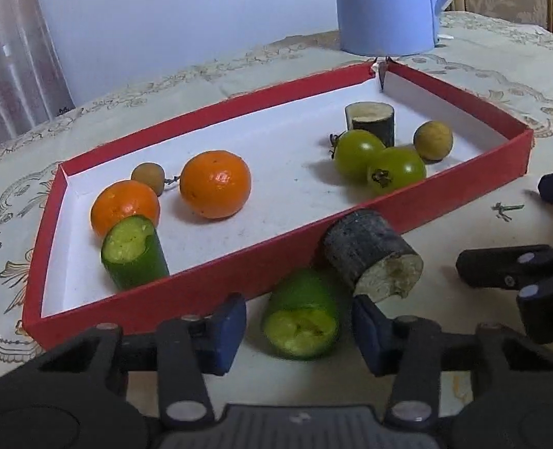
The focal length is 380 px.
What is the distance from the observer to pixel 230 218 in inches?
9.55

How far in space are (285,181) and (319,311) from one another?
0.14 metres

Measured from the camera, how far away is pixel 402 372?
0.241ft

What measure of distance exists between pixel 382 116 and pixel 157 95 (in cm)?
36.6

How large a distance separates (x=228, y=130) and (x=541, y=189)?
0.26 m

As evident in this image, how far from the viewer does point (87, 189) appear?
1.000ft

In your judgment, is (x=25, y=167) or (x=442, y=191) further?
(x=25, y=167)

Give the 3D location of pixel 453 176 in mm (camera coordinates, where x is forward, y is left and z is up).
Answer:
(193, -96, 26)

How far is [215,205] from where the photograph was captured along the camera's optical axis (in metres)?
0.23

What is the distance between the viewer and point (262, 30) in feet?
3.52

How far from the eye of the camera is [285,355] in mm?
161

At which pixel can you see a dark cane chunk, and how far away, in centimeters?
[373,260], 15.0 centimeters

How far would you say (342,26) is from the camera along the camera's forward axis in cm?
51.7

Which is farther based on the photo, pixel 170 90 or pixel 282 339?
pixel 170 90

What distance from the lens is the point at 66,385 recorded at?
6.4 cm

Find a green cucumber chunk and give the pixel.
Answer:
[303,321]

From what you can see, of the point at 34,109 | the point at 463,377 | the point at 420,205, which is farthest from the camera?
the point at 34,109

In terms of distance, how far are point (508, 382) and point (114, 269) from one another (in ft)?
0.57

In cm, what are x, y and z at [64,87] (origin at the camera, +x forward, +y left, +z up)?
(114.7, 75.7, 47.3)
